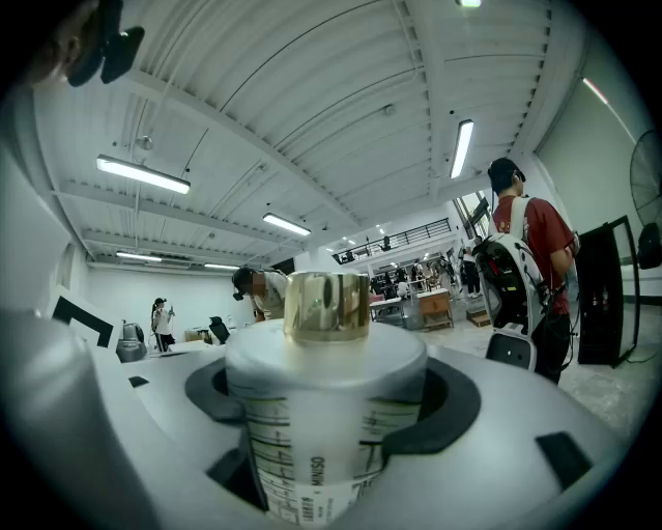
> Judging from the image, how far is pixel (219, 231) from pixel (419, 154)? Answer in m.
4.06
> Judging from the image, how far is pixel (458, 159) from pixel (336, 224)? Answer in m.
2.90
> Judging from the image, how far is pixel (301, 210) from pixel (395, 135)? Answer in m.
2.05
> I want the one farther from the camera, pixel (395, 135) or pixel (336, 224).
pixel (336, 224)
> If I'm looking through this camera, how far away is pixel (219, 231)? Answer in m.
2.93
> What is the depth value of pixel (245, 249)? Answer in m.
4.17
